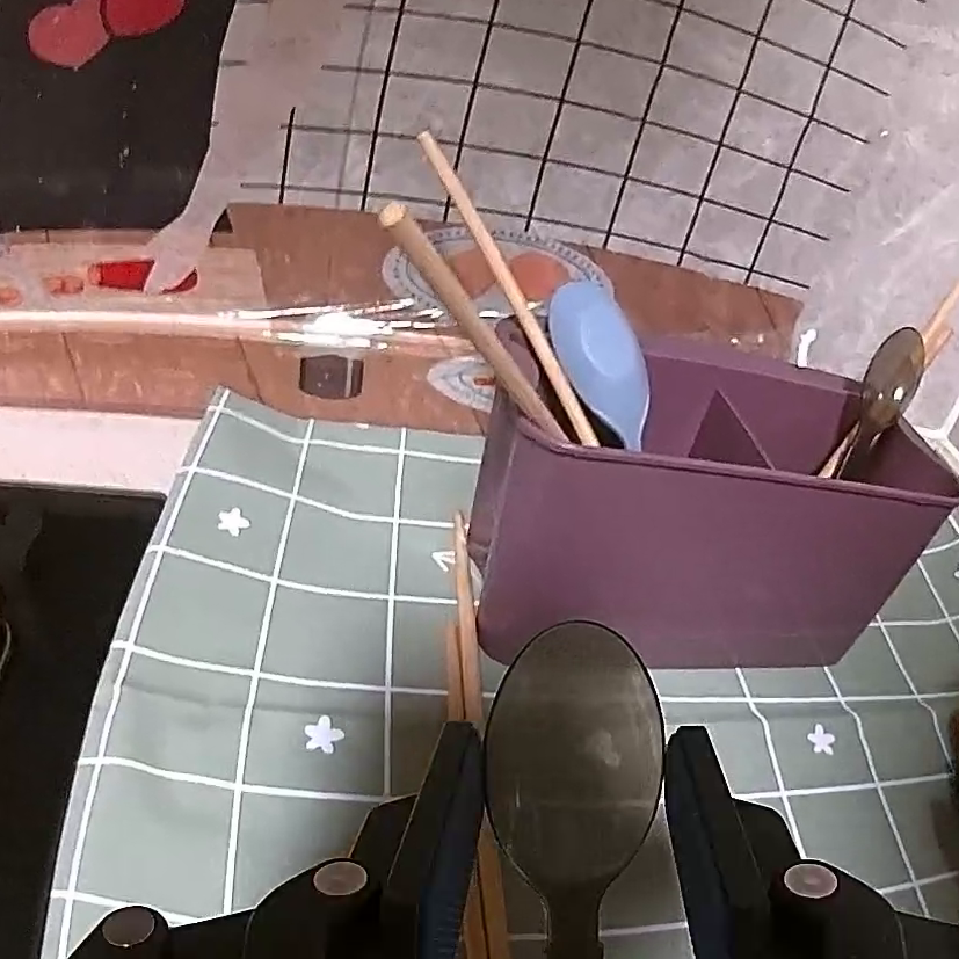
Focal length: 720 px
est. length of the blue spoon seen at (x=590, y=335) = 2.5in
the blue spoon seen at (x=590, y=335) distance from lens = 10.1in
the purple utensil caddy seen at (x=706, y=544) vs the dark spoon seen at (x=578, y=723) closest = the dark spoon
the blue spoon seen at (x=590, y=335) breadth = 1.2in
